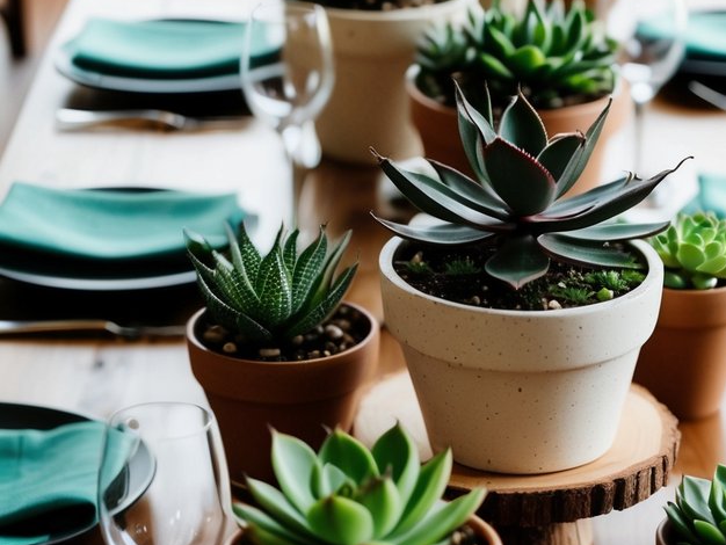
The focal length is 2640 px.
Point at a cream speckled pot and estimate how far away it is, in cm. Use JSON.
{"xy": [522, 372], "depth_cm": 154.9}
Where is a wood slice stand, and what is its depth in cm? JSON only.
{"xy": [546, 498], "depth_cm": 155.5}
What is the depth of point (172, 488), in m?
1.413
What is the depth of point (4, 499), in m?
1.621
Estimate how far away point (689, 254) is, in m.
1.756
